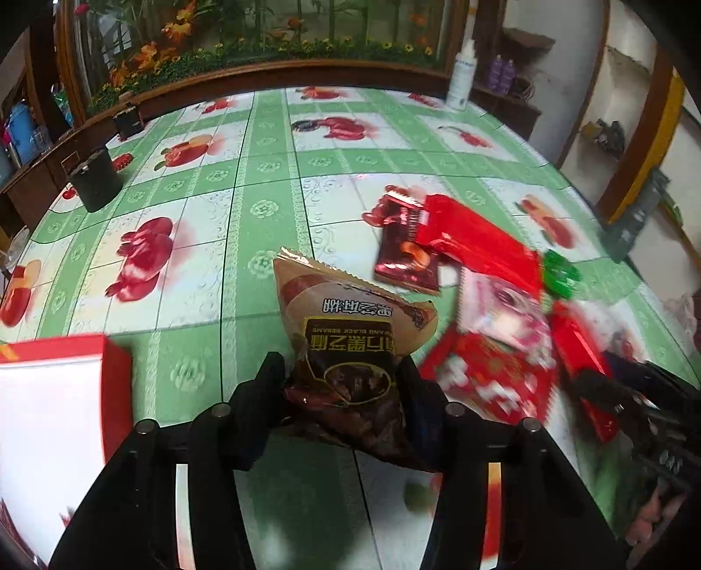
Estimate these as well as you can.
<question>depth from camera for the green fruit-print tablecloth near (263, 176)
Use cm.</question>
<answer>23.2cm.</answer>
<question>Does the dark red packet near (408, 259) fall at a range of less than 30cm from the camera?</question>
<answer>Yes.</answer>
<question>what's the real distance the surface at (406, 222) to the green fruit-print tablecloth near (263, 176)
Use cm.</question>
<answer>14.2cm.</answer>
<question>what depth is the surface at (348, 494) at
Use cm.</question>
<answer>9.8cm.</answer>
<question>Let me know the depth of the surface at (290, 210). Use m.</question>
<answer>0.204m.</answer>
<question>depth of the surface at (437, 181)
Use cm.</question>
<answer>24.7cm.</answer>
